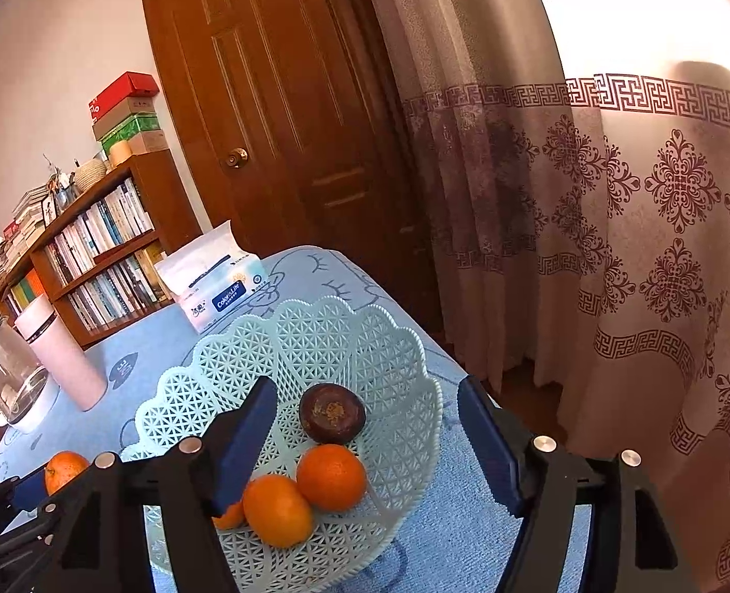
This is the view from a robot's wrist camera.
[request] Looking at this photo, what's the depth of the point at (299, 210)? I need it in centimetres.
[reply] 110.0 centimetres
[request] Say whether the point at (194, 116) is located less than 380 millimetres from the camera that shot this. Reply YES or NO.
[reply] NO
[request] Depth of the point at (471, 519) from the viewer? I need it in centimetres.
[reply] 12.8 centimetres
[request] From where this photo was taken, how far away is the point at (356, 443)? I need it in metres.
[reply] 0.190 metres
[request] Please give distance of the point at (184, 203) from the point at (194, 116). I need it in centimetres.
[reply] 33.0 centimetres
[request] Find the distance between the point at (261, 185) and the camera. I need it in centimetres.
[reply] 104.7 centimetres
